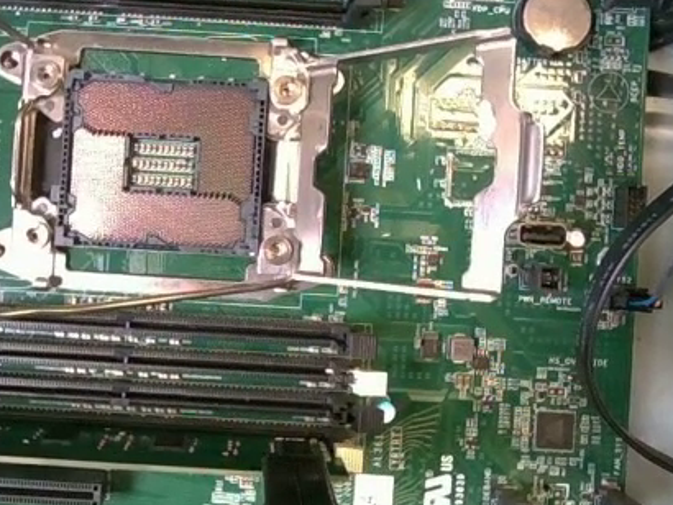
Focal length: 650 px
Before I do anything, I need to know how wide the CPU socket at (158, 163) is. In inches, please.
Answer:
2.3 in
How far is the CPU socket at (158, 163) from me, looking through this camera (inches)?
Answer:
7.5 in
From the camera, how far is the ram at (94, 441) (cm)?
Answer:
17.1 cm
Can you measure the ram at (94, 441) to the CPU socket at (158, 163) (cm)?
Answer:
8.0 cm
